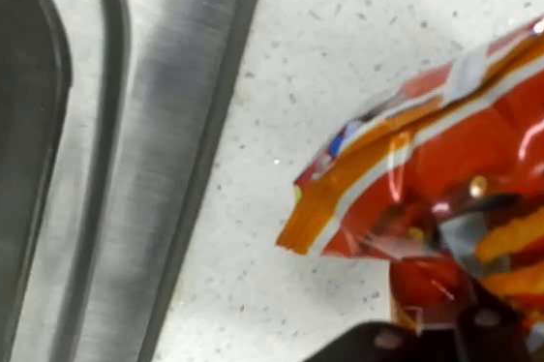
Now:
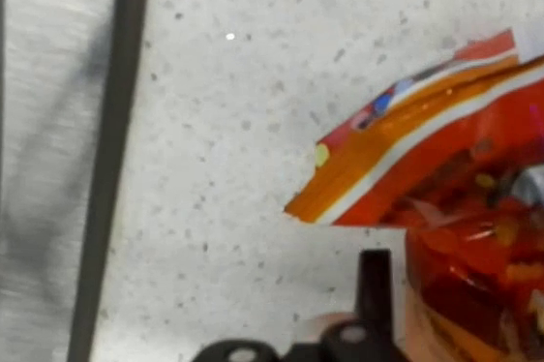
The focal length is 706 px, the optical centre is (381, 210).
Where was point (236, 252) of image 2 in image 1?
[266, 312]
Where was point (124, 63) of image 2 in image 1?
[199, 177]
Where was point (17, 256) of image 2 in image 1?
[100, 313]
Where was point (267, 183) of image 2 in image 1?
[295, 263]
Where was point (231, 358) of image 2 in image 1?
on the gripper
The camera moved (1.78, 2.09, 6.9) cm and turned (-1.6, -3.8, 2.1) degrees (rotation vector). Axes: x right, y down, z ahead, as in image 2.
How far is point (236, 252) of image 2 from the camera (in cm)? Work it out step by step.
In image 1: (266, 312)
Lens distortion: small
Corrected for the turn = (266, 312) rotated by (1.6, 3.8, -2.1) degrees = (317, 294)
Disparity in x = 317 − 236 = 81 px
Pixels from centre = 317 − 381 = -64 px
Depth = (focal length × move right − pixels from centre × move ahead) / disparity = (706 × 1.78 − (-64) × 6.9) / 81 = (1256.68 − (-441.6)) / 81 = 1698.28 / 81 = 21.0 cm
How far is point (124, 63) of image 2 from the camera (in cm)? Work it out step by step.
In image 1: (199, 177)
Lens distortion: small
Corrected for the turn = (199, 177) rotated by (1.6, 3.8, -2.1) degrees = (246, 164)
Disparity in x = 246 − 124 = 122 px
Pixels from centre = 246 − 381 = -135 px
Depth = (focal length × move right − pixels from centre × move ahead) / disparity = (706 × 1.78 − (-135) × 6.9) / 122 = (1256.68 − (-931.5)) / 122 = 2188.18 / 122 = 17.9 cm
